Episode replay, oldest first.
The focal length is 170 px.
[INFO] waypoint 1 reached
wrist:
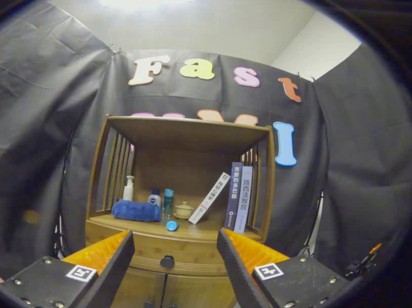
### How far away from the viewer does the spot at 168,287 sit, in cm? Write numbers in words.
thirty-two centimetres

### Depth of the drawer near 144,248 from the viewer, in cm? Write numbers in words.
thirty-five centimetres

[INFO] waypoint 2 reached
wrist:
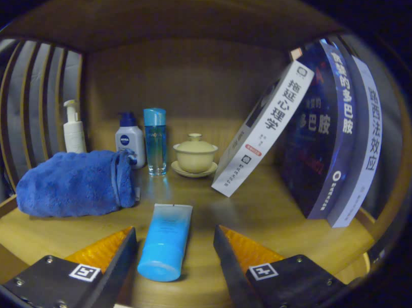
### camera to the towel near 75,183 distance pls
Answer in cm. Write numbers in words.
fourteen centimetres

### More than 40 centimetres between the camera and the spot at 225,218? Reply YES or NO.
NO

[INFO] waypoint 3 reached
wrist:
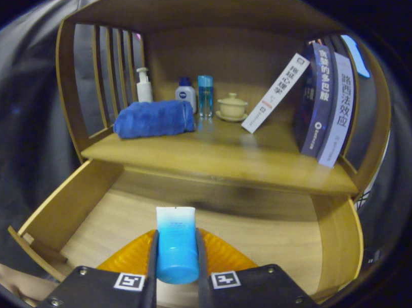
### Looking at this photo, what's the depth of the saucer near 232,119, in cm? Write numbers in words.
forty-one centimetres

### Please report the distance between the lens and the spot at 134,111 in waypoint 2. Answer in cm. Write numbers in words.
thirty-four centimetres

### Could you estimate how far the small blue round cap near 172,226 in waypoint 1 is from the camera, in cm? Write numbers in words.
forty-two centimetres

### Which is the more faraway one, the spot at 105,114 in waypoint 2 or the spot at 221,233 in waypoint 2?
the spot at 105,114 in waypoint 2

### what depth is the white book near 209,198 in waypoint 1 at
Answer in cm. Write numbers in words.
fifty-nine centimetres

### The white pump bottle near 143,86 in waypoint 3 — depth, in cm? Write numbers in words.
forty-one centimetres

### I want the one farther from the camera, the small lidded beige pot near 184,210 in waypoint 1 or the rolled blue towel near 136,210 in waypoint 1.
the small lidded beige pot

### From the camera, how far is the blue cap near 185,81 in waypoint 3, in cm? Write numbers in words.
forty-three centimetres

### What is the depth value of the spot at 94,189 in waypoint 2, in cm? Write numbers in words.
fifteen centimetres

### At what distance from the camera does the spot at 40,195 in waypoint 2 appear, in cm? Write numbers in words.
eleven centimetres

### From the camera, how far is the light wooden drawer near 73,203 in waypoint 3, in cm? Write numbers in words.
twenty-two centimetres

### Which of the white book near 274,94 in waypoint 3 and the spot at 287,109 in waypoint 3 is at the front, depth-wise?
the white book near 274,94 in waypoint 3

